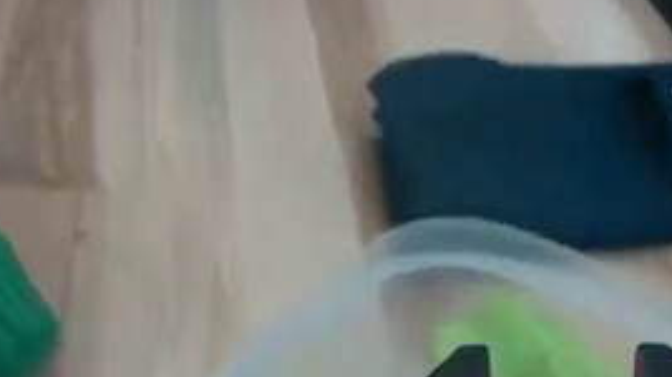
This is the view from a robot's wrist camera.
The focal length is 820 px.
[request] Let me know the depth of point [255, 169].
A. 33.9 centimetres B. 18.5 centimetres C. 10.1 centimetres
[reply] A.
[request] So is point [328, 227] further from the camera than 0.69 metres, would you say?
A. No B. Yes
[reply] A.
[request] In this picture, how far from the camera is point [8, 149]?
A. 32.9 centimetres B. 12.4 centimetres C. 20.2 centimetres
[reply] A.
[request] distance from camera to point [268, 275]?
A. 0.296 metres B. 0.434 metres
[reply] A.
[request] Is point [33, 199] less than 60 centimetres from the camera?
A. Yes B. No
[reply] A.
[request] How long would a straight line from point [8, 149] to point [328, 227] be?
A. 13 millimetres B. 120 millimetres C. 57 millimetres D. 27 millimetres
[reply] B.
